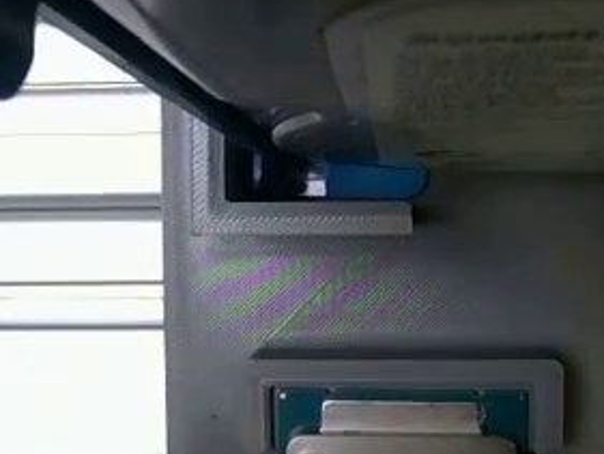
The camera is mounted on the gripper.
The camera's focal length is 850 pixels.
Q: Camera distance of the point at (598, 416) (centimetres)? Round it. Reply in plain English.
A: Its depth is about 15 centimeters.
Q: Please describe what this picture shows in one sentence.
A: A close view from above shows a grey surface with raised grey frames, one beside a blue object and another around a green board with a silver metal cover, next to a bright white area on the left.
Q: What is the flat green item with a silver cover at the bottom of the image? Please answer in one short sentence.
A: It appears to be a computer processor.
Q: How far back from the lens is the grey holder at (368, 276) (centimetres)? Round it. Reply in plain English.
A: About 16 centimeters from the camera.
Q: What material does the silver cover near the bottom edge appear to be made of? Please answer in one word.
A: Metal.
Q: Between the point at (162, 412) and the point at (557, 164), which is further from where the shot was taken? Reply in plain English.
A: The point at (162, 412) is the farther one.
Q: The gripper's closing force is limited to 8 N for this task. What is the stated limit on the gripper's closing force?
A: The closing force is limited to 8 N.
